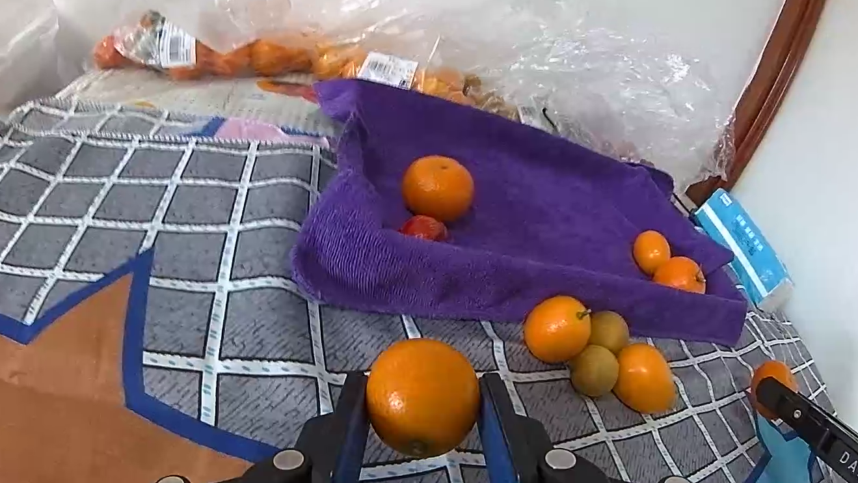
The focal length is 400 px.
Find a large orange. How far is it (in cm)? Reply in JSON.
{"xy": [438, 187], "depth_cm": 21.3}
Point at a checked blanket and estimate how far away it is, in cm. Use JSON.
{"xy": [105, 195], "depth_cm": 16.2}
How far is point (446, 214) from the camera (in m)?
0.220
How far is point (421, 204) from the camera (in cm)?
21.6
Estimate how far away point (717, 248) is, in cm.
29.7
